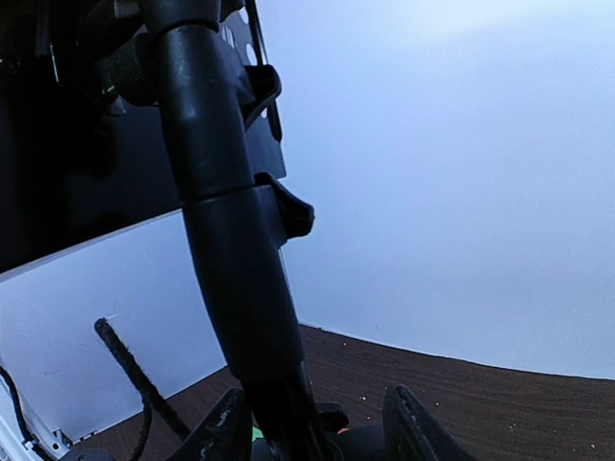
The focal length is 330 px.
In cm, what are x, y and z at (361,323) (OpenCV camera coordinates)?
(12.0, 22.8, 75.7)

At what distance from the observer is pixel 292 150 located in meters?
0.783

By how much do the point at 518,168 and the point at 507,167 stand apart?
0.018 m

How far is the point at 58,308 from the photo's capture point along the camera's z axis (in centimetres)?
52.4

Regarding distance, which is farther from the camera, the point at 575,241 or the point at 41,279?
the point at 41,279

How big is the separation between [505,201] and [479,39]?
0.879 ft

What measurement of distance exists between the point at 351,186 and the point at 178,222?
41.2 cm

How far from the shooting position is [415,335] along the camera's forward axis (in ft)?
2.144

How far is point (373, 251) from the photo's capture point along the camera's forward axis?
68.6 centimetres

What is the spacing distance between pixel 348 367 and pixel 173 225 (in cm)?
51.3

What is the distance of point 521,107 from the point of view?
1.335 feet

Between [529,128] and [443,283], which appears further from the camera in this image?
[443,283]

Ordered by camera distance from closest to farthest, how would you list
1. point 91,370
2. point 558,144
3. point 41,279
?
point 558,144 → point 41,279 → point 91,370

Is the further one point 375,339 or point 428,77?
point 375,339

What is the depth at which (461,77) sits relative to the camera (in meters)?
0.460

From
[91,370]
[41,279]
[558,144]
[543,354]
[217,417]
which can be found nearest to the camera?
[217,417]

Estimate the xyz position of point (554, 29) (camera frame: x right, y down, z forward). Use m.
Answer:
(0.362, -0.297, 0.327)

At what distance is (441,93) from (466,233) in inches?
9.73

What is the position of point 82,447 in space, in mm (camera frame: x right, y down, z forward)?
(-475, 452, 449)

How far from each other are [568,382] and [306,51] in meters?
0.860

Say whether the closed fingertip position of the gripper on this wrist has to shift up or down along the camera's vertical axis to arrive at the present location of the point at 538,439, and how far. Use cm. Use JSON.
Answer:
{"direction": "down", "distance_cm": 25.5}

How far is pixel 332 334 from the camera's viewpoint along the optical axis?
812 mm

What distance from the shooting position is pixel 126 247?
0.641 metres

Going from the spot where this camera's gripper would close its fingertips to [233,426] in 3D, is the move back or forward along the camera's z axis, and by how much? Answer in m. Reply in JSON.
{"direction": "back", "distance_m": 0.018}

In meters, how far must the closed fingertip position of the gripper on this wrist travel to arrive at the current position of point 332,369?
0.623

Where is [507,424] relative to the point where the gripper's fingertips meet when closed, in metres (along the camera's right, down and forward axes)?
(0.303, 0.249, 0.288)

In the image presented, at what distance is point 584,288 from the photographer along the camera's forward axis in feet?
1.285
